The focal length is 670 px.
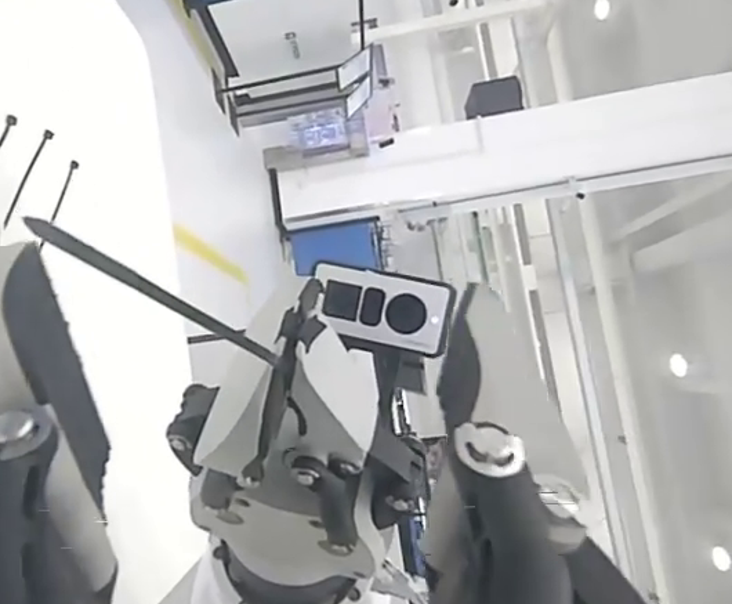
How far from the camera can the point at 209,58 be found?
11.310ft

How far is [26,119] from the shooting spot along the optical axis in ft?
1.278

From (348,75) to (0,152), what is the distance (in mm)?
3638

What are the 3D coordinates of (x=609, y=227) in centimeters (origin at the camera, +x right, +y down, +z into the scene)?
(192.1, -61.2, 538.9)

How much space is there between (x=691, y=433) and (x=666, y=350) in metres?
0.601

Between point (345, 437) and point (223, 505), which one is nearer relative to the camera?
point (345, 437)

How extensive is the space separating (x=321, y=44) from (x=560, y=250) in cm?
288.7

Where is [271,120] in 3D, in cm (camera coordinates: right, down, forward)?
(-63.5, -120.6, 404.9)

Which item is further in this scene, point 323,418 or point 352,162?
point 352,162

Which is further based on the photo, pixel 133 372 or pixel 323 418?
pixel 133 372

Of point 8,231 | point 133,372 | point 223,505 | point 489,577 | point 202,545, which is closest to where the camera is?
point 489,577

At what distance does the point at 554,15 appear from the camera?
17.485 ft

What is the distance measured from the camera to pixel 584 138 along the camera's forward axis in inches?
158.56

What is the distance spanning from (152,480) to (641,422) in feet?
17.852

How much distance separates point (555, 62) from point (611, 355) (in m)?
2.432

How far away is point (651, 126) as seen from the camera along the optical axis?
390.7 centimetres

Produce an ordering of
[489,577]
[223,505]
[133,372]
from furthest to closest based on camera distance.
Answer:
[133,372], [223,505], [489,577]

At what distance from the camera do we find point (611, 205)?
5284 mm

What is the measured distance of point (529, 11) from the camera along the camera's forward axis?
17.100ft

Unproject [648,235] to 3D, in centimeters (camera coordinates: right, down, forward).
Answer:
(205.7, -50.5, 502.4)

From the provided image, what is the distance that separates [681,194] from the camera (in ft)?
15.193

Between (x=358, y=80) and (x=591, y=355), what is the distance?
10.399 feet

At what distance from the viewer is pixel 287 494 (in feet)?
0.626
